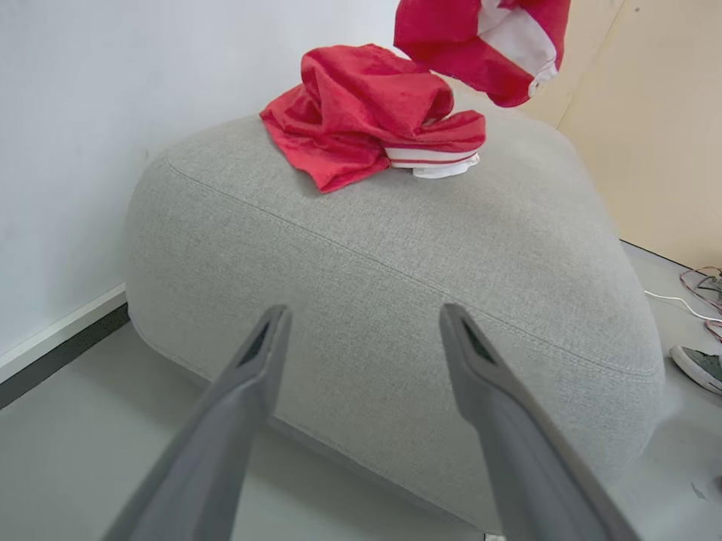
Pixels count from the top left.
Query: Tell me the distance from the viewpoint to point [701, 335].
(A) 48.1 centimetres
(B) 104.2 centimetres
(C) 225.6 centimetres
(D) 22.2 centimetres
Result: B
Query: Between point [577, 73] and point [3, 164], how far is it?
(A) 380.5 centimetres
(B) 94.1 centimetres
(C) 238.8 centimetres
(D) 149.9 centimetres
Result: D
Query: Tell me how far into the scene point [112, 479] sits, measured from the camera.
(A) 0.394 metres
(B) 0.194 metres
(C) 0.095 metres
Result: A
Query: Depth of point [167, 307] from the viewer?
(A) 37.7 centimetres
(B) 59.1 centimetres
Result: A
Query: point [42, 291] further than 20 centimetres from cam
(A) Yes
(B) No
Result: A
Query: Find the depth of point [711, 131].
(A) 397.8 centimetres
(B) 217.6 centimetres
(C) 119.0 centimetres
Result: C
